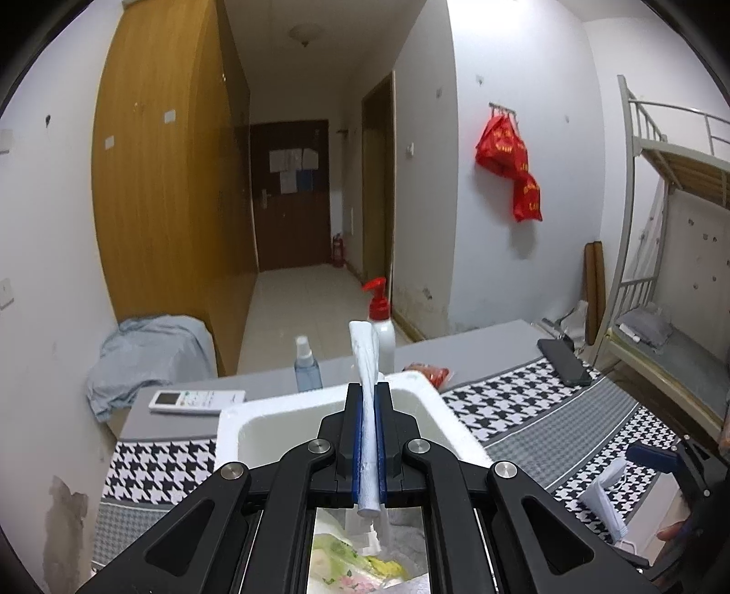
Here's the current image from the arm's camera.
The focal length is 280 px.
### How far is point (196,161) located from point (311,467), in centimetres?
About 153.4 centimeters

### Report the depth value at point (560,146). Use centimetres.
About 127.8 centimeters

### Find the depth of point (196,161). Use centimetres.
About 105.1 centimeters

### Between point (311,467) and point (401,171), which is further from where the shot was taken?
Point (401,171)

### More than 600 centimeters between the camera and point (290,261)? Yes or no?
No

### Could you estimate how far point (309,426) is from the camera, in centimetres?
About 21.1 centimeters

